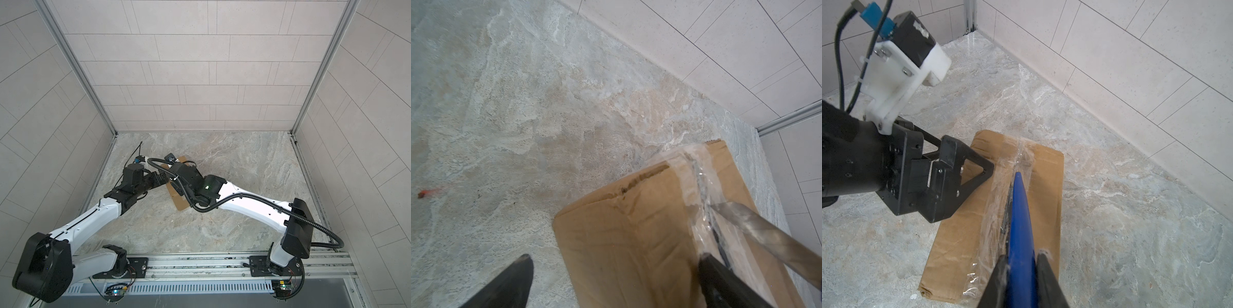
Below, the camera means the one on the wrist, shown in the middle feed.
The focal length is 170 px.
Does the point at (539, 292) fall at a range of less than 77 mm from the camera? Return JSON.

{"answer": false}

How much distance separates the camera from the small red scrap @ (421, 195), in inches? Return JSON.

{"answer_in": 6.1}

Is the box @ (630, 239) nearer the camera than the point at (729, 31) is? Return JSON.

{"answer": true}

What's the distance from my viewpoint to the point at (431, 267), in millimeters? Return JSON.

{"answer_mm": 142}

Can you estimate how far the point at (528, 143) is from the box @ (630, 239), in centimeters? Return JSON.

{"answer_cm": 19.3}

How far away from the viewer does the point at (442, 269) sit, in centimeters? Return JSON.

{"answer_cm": 14.5}

